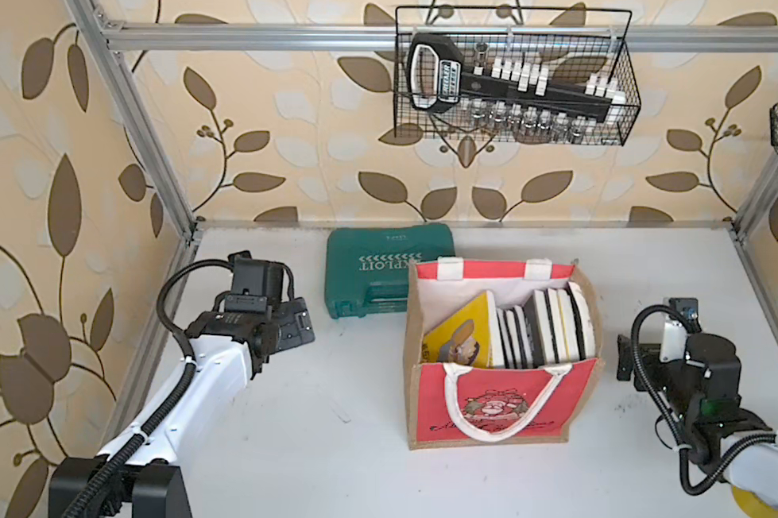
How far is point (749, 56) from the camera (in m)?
0.967
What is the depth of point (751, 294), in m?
1.109
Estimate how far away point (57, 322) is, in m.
0.862
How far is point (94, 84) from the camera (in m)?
0.945
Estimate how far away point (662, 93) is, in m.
1.024
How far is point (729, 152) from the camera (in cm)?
110.3
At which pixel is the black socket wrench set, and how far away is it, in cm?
(505, 98), 86.6 cm
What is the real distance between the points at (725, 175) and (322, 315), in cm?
83.1
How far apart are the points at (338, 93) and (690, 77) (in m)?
0.599
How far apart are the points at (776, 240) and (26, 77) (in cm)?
129.7
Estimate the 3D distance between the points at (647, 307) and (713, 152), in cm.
54.0
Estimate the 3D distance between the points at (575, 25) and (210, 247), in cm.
80.6
